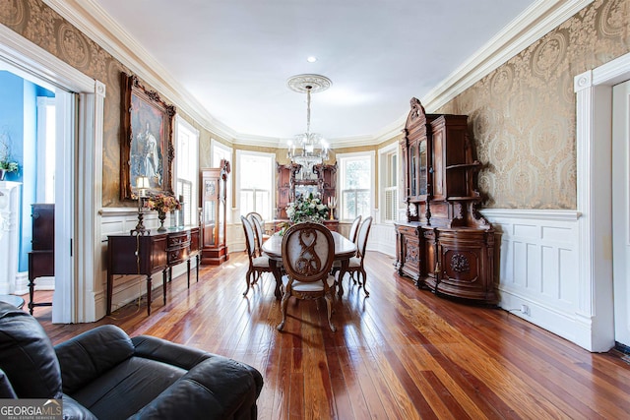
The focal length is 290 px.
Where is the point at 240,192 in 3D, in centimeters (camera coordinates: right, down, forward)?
(-190, -45, 733)

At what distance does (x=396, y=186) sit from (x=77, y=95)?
5.86 metres

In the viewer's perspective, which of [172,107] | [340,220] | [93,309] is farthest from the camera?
[340,220]

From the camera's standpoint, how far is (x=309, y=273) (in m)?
2.67

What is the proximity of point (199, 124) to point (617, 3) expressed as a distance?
18.6 feet

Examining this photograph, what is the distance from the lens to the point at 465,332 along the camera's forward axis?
2.59m

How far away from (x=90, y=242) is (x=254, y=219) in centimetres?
190

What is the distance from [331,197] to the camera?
757cm

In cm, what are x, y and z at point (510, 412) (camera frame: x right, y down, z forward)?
(108, 112, 159)

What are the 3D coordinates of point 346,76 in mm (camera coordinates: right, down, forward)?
(434, -1875, 4023)

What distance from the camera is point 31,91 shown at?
150 inches

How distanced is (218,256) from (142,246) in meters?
2.70

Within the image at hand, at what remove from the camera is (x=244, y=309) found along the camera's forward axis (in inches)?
126

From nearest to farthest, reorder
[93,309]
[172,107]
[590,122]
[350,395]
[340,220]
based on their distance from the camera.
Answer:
[350,395], [590,122], [93,309], [172,107], [340,220]

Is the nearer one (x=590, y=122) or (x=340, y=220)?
(x=590, y=122)

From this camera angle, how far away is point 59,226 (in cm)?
279

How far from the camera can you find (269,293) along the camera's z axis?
12.6 feet

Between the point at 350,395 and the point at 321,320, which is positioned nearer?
the point at 350,395

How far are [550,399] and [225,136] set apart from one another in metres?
6.85

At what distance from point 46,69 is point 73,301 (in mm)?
2082

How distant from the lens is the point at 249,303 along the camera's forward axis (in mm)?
3408

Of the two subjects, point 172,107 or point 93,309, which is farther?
point 172,107

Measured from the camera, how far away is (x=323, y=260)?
2.66 m
